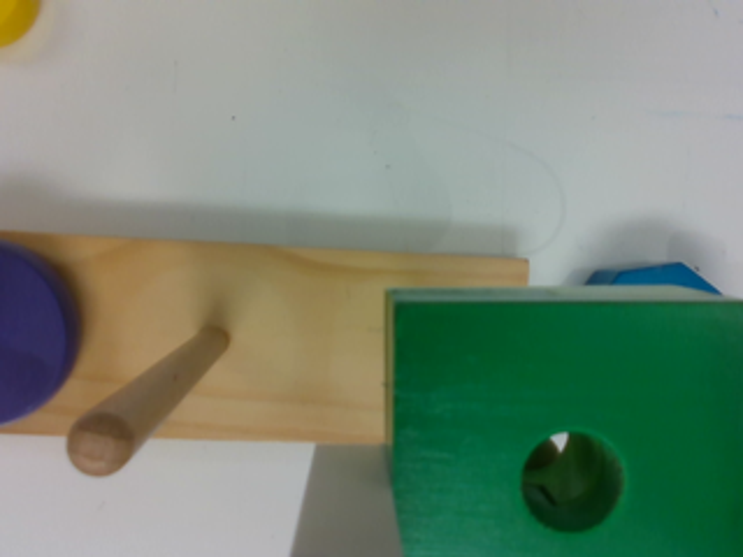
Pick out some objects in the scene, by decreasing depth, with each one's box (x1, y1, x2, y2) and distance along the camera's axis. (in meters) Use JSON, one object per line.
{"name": "blue block", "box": [587, 262, 720, 295], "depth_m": 0.321}
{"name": "wooden peg board", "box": [0, 232, 527, 443], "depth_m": 0.315}
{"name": "purple round block", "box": [0, 241, 79, 425], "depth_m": 0.288}

